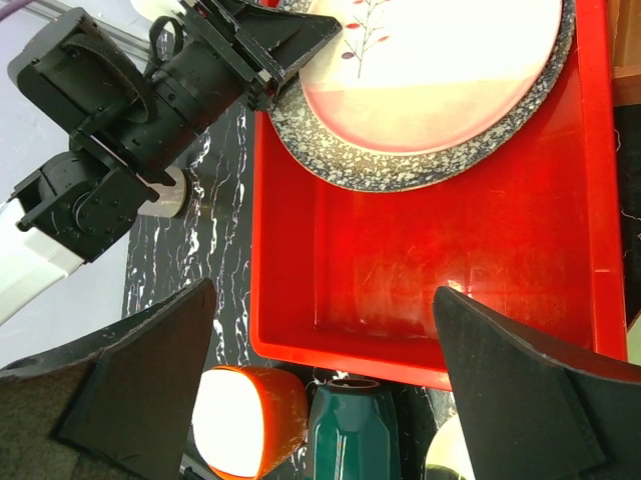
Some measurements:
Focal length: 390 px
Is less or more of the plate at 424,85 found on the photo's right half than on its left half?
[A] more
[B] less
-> [A] more
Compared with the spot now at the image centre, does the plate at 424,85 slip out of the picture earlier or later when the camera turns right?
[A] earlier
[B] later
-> [B] later
